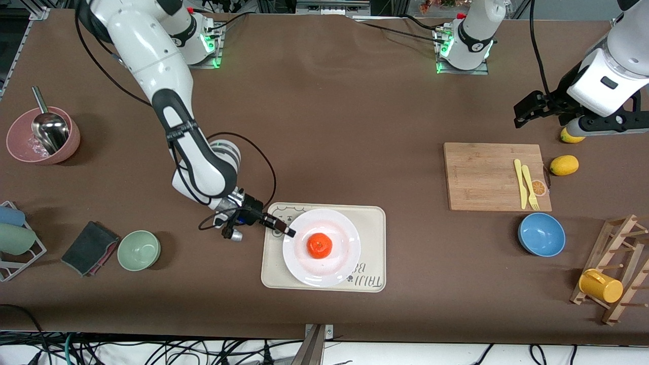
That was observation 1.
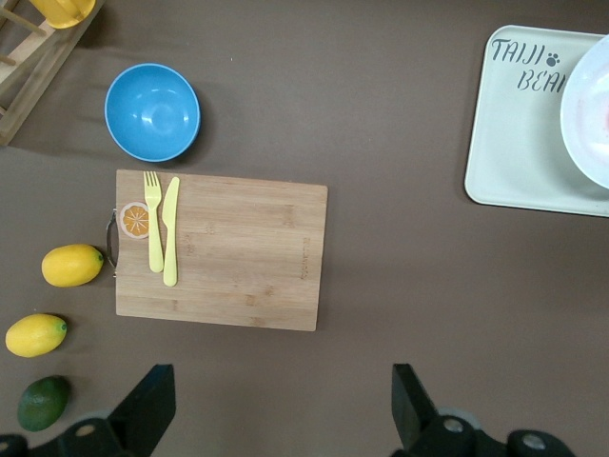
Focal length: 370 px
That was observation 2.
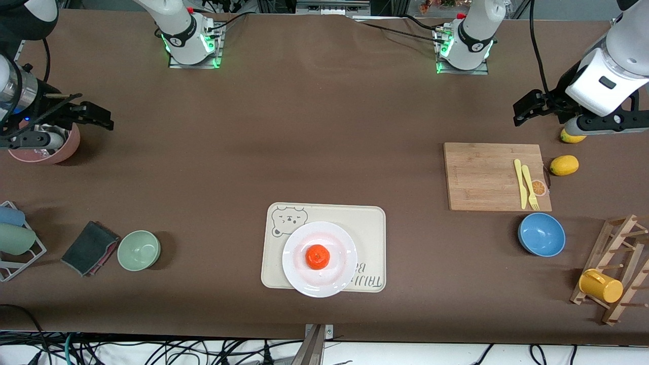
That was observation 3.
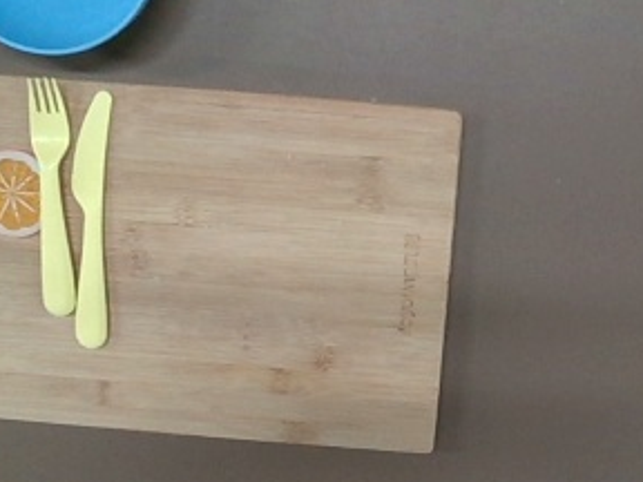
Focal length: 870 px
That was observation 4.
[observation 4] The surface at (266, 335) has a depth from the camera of 59.7 centimeters.
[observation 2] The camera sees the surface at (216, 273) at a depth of 58.9 centimeters.
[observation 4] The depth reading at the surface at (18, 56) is 59.7 centimeters.
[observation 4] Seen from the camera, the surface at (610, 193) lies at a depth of 56.9 centimeters.
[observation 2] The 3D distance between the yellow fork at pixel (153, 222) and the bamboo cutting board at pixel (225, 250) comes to 11.9 centimeters.
